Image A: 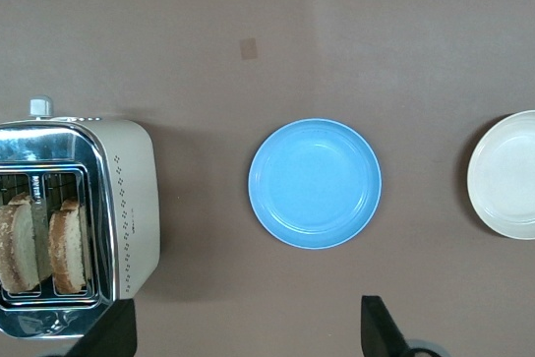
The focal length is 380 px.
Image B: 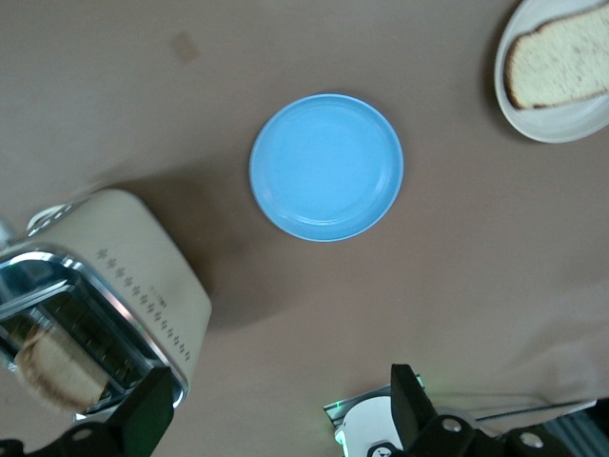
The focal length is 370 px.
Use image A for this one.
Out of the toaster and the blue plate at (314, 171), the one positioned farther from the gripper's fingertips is the blue plate.
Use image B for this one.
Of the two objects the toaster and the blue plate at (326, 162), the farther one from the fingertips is the blue plate.
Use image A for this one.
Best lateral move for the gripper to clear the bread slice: right.
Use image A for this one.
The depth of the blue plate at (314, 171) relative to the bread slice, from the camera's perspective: farther.
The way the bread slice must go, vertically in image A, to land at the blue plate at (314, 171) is up.
